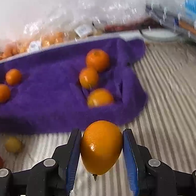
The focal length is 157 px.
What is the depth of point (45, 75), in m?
0.323
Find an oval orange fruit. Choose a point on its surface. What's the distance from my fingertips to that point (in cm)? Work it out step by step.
Where the fingertips would meet: at (102, 136), depth ≈ 12.9 cm
Oval orange fruit: at (101, 147), depth ≈ 10.1 cm
Ahead = object depth − fingertip depth = 10.1 − 12.9 = -2.8 cm
Right of the fingertips ≈ -0.1 cm
Down from the fingertips ≈ 0.0 cm
Distance = √(ahead² + right² + down²) = √((-2.8)² + (-0.1)² + 0.0²) = 2.8 cm
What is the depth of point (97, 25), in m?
0.419
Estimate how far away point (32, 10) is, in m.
0.444
